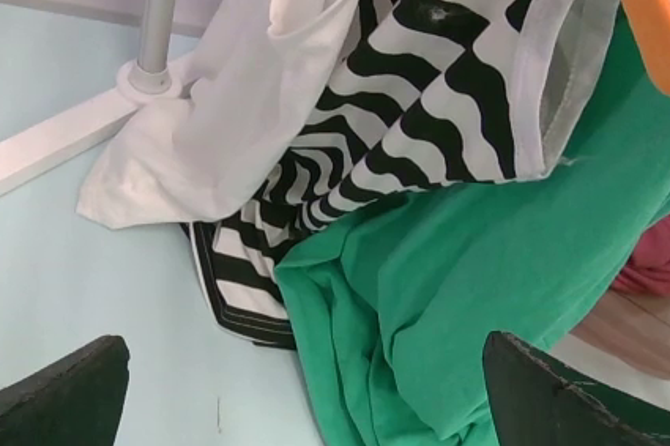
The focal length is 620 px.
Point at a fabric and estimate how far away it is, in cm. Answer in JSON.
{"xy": [465, 81], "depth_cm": 25.4}
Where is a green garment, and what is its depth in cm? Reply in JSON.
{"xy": [394, 293], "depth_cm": 39.0}
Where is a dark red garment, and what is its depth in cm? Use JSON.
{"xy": [664, 263], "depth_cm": 55.8}
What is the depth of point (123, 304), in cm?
44.5
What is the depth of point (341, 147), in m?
0.376
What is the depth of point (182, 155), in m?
0.461
